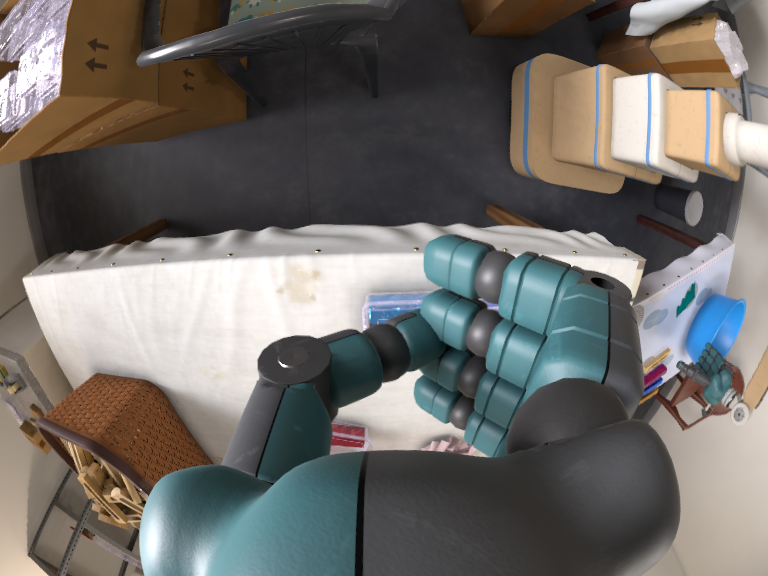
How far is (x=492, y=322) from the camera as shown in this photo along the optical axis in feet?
0.402

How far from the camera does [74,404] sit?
1.263 feet

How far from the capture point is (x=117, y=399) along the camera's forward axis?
1.450 ft

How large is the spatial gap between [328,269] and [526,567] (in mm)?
435

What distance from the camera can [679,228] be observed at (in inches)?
47.39

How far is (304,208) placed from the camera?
1.120 meters

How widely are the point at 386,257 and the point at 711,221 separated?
256.5 cm

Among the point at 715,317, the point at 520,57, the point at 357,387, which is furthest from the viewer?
the point at 520,57

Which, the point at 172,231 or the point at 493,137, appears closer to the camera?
the point at 493,137

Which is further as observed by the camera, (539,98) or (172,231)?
(172,231)

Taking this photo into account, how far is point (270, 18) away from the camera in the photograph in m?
0.224

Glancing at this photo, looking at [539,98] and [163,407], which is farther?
[539,98]

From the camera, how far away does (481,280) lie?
113mm

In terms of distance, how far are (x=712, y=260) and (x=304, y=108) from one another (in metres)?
1.667

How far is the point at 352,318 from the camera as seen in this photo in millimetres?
476

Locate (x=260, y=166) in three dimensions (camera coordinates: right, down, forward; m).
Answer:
(-0.486, -0.478, 1.033)

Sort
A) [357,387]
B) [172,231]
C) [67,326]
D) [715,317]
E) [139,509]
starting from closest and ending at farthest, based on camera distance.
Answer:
[357,387] < [139,509] < [67,326] < [715,317] < [172,231]

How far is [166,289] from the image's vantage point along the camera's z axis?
1.429 feet

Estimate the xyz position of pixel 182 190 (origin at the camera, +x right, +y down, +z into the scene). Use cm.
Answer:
(-87.7, -42.4, 103.8)

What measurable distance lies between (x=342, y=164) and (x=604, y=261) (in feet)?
3.055

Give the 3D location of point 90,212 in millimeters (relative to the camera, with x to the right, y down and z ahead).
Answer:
(-1590, -409, 1008)

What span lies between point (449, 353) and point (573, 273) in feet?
0.246

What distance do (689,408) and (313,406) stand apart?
3.356 meters
